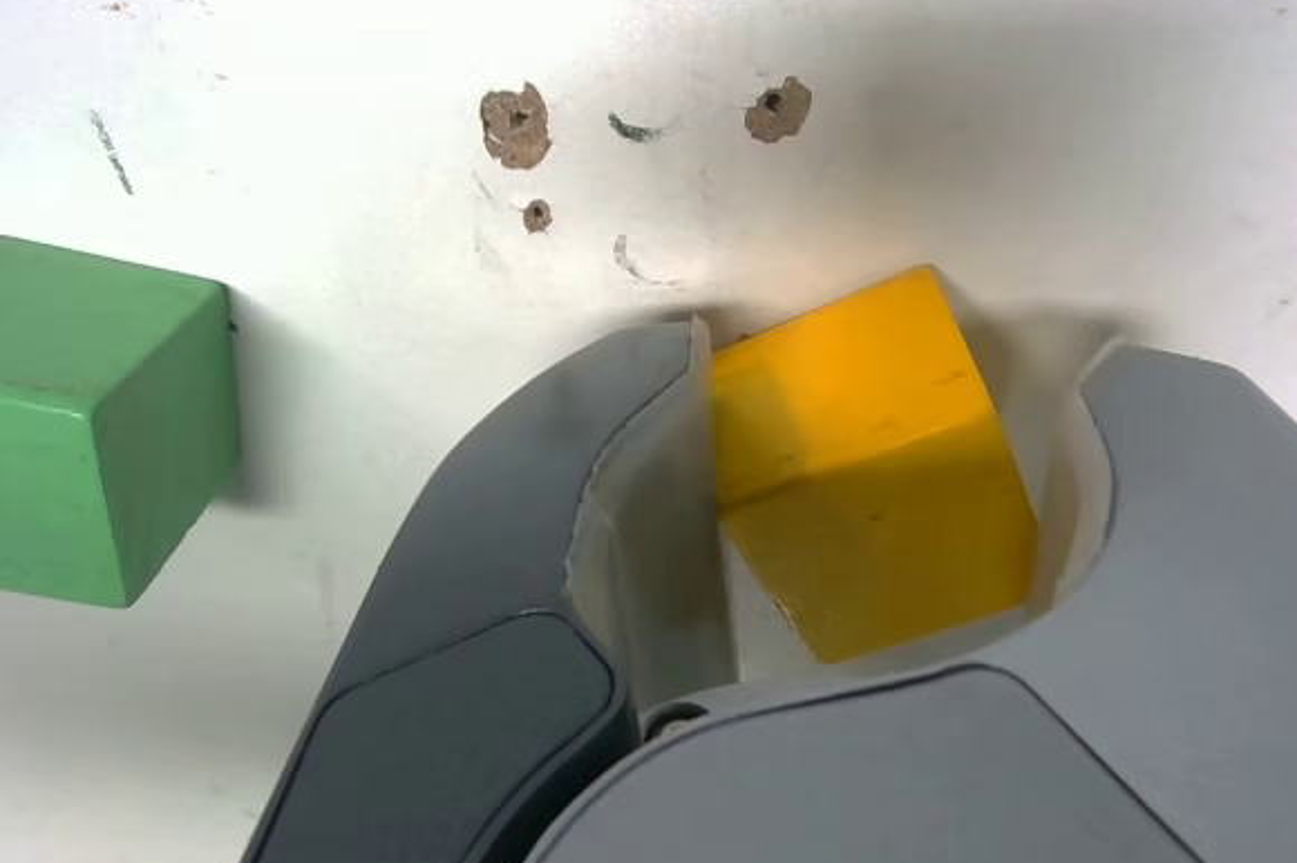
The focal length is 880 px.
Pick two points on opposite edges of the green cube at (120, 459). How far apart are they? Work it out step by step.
Physical size ≈ 5.6 cm
Edges: (120, 262), (120, 607)
Apparent size = 607 − 262 = 345 px
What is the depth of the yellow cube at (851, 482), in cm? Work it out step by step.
Physical size ≈ 4.0 cm
Edges: (729, 533), (1000, 422)
Apparent size = √((1000 − 729)² + (533 − 422)²) = 293 px
Depth = focal length × physical size ÷ apparent size = 880 × 4.0 ÷ 293 = 12.0 cm
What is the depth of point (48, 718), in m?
0.216
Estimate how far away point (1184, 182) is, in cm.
13.5
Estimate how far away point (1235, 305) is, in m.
0.147
